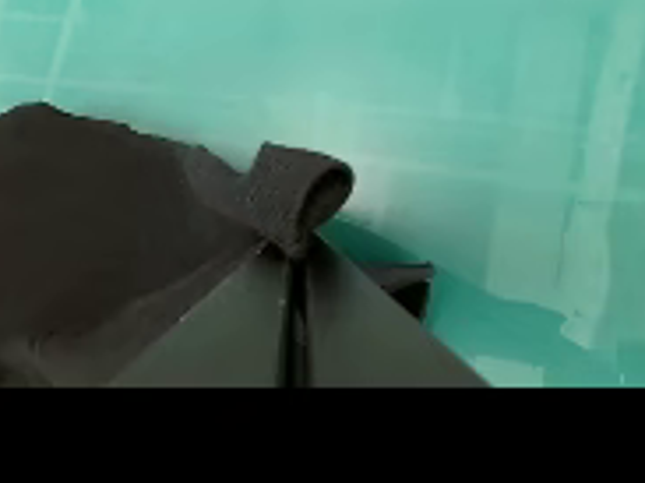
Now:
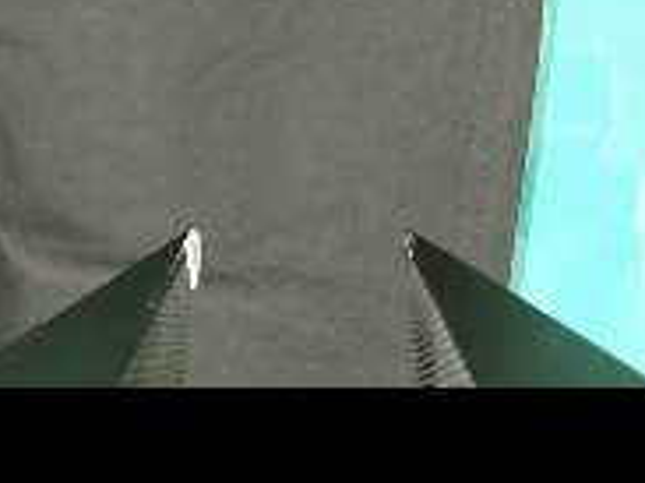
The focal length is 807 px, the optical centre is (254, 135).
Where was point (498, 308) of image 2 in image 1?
on the gripper
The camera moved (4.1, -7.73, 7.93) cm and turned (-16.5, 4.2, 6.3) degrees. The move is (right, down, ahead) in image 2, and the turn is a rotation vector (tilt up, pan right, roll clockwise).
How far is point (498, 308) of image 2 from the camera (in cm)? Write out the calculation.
Match in image 1: it moves with the camera, so can't triangulate
Estimated depth ≈ 13.0 cm
